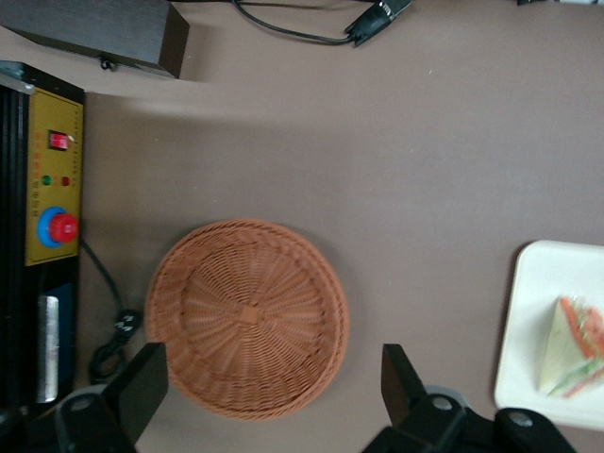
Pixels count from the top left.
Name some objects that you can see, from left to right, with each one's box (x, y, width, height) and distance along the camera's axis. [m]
black box: [0, 0, 189, 78]; 0.471 m
black yellow control box: [0, 61, 85, 350]; 0.466 m
black cable connector: [89, 310, 54, 75]; 0.595 m
round wicker basket: [145, 219, 204, 201]; 0.551 m
black cable connector: [345, 0, 66, 46]; 0.497 m
white square plate: [495, 241, 109, 189]; 0.527 m
sandwich: [539, 296, 65, 102]; 0.468 m

